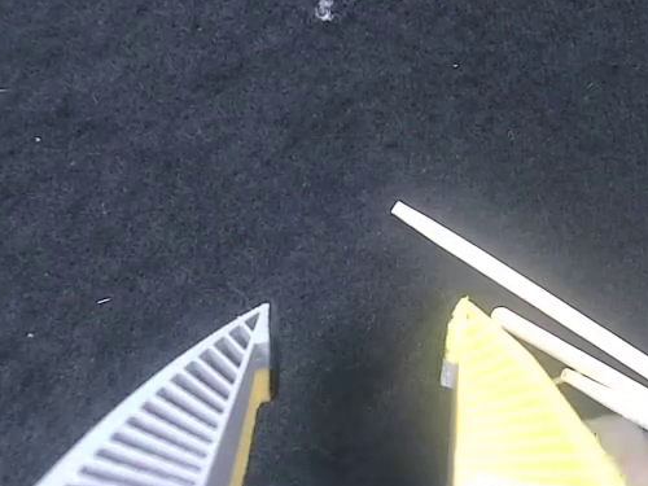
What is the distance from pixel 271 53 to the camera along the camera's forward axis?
0.194 meters

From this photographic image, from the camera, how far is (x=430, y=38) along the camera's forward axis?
205mm

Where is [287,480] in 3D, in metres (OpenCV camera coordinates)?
(-0.010, 0.063, 0.157)

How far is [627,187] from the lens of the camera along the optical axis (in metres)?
0.196

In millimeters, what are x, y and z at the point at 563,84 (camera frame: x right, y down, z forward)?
(84, -56, 206)

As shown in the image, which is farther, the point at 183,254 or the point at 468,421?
the point at 183,254

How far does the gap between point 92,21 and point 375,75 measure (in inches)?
3.61

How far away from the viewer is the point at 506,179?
0.630 ft

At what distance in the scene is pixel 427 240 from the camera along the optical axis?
0.182m

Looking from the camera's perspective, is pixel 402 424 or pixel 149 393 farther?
pixel 402 424

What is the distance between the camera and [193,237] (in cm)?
17.3

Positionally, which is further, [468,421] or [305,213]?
[305,213]

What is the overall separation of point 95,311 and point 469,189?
0.388ft

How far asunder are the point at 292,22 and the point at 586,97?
106 mm

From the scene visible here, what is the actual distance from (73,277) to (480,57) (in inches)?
5.91

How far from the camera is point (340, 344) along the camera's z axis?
0.169 m

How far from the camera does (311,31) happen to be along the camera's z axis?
0.199 metres

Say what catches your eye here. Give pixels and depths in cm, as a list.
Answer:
- loose chopsticks (521,287): 18.0 cm
